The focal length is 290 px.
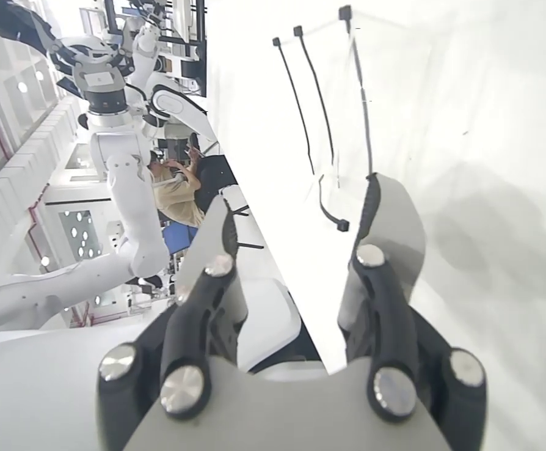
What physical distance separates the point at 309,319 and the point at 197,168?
7.148 feet

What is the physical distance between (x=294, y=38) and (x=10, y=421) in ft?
1.826

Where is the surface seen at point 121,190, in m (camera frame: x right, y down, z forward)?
(-0.311, -0.077, 0.604)

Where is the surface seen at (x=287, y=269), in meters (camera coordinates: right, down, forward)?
(0.020, 0.045, 0.303)

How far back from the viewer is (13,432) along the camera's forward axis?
1.268ft

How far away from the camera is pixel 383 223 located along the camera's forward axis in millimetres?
86

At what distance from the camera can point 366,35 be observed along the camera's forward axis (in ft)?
0.484

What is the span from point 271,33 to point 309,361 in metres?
0.536

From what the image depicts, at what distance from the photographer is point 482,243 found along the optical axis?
0.104m

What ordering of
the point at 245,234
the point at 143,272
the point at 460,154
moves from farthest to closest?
the point at 245,234 > the point at 143,272 > the point at 460,154

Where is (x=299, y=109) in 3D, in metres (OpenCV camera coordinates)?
(0.027, -0.105, 0.237)

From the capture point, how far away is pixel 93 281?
0.692 meters

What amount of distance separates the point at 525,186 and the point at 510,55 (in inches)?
1.83

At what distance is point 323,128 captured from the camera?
8.07 inches

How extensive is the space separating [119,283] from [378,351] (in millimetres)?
801

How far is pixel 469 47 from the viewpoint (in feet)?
0.317

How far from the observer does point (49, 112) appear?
608.6cm

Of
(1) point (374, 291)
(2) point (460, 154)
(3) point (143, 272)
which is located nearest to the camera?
(1) point (374, 291)

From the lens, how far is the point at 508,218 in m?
0.094

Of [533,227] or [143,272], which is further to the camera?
[143,272]

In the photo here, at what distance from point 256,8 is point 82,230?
6.791 metres

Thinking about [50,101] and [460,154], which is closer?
[460,154]

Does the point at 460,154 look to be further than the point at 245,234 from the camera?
No
